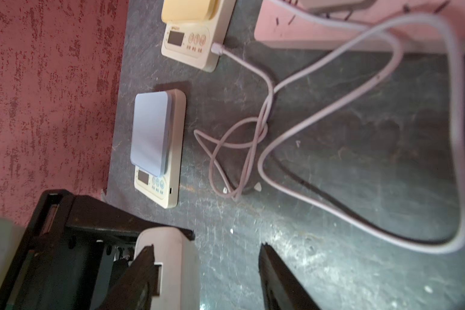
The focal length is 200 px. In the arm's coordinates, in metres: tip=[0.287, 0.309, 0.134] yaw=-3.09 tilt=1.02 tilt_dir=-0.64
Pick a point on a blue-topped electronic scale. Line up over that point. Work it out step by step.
Blue-topped electronic scale: pixel (156, 142)
Spot straight below the gripper: (317, 220)
Gap right in the picture: about -0.214 m
Gap up in the picture: about 0.078 m
Picture right, in the arm's axes = (cos(yaw), sin(yaw)) = (cos(-3.09), sin(-3.09)) = (-0.999, -0.052)
Picture up, in the arm's axes = (-sin(yaw), cos(yaw)) = (0.052, -0.999)
Move = gap right * picture right + gap up * picture up = -0.214 * (-0.999, -0.052) + 0.078 * (0.052, -0.999) = (0.218, -0.067) m
Goal = tip + move = (0.287, 0.309) + (0.218, -0.067) = (0.505, 0.242) m
Distance to move = sqrt(0.218^2 + (-0.067)^2) = 0.228 m
Already lined up (within 0.02 m)? 0.228 >= 0.02, so no
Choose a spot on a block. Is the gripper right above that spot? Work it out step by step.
Block: pixel (171, 266)
Spot straight below the gripper: (317, 220)
Gap right in the picture: about -0.014 m
Gap up in the picture: about -0.005 m
Picture right, in the arm's axes = (cos(yaw), sin(yaw)) = (cos(-3.09), sin(-3.09)) = (-0.999, -0.052)
Picture up, in the arm's axes = (-sin(yaw), cos(yaw)) = (0.052, -0.999)
Move = gap right * picture right + gap up * picture up = -0.014 * (-0.999, -0.052) + (-0.005) * (0.052, -0.999) = (0.014, 0.006) m
Goal = tip + move = (0.287, 0.309) + (0.014, 0.006) = (0.301, 0.315) m
Distance to move = sqrt(0.014^2 + 0.006^2) = 0.015 m
Lined up (within 0.02 m)? 0.015 < 0.02, so yes
